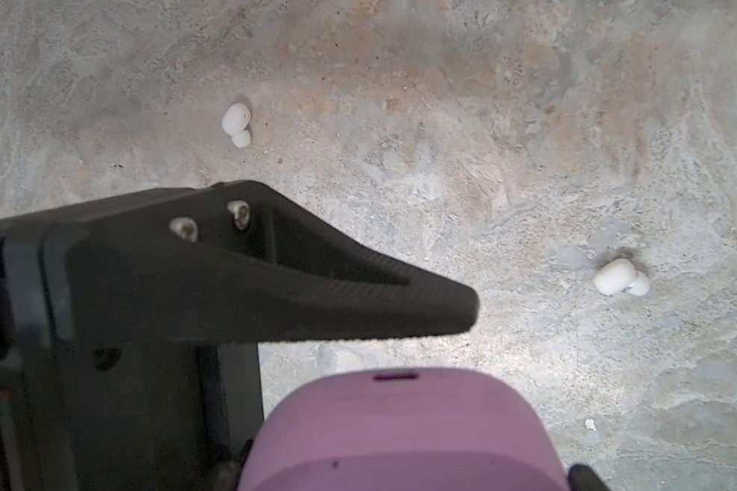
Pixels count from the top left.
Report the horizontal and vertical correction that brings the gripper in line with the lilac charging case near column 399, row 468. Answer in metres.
right 0.000 meters; up 0.019 meters
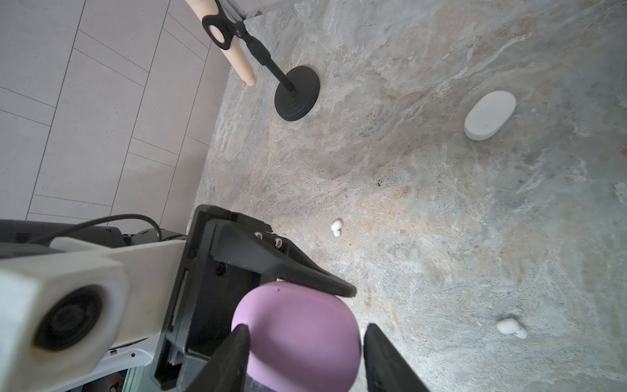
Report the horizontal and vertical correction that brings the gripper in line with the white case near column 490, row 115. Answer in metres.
right 0.250 meters; up 0.060 meters
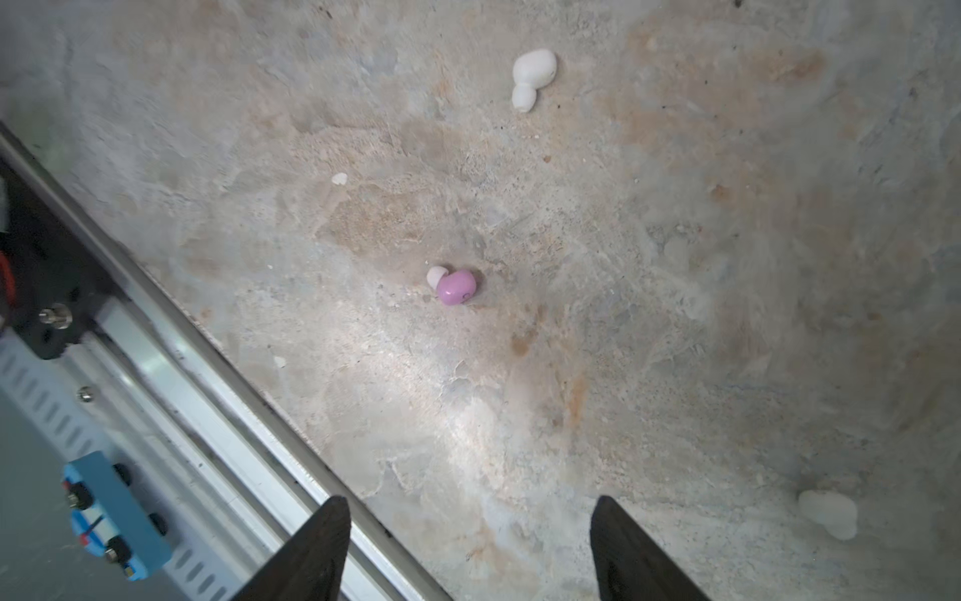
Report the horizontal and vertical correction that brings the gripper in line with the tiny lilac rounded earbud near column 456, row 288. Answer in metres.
left 0.006 meters; up 0.021 meters
